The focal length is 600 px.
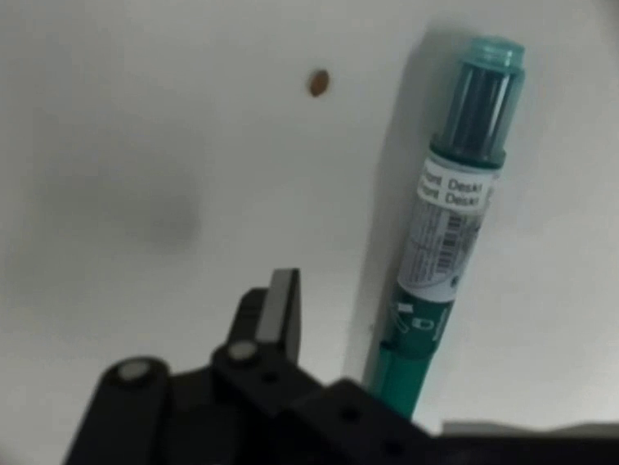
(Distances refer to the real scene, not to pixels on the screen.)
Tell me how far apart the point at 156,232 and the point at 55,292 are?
0.038 meters

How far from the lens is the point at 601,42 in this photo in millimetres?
177

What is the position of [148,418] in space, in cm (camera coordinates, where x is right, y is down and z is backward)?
(-2.6, 3.0, -9.9)

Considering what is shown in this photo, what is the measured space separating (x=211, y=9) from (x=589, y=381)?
19.0 cm

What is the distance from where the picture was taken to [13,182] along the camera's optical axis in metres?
0.180

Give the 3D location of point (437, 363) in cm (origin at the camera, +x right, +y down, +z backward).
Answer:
(4.7, 4.8, -21.8)

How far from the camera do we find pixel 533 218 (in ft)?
0.652

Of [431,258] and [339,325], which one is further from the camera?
[339,325]

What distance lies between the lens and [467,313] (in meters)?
0.211

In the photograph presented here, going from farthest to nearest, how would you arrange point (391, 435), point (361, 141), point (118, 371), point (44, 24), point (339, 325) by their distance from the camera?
point (339, 325), point (361, 141), point (44, 24), point (118, 371), point (391, 435)

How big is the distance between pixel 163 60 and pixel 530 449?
135 mm

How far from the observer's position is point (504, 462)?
0.291 feet

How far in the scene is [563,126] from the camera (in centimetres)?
18.6

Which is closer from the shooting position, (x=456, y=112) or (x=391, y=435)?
(x=391, y=435)

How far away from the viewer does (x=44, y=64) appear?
167 millimetres

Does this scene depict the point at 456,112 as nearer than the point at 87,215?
Yes

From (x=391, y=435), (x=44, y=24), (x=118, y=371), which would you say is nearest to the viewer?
(x=391, y=435)

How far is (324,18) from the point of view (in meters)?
0.168

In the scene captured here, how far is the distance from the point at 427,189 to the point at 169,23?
8.6 cm

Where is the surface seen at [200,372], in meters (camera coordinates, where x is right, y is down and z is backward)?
(-0.021, 0.028, -0.120)

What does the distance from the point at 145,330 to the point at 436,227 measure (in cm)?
10.1

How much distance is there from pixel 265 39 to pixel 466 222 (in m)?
0.078

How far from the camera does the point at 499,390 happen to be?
0.740 feet
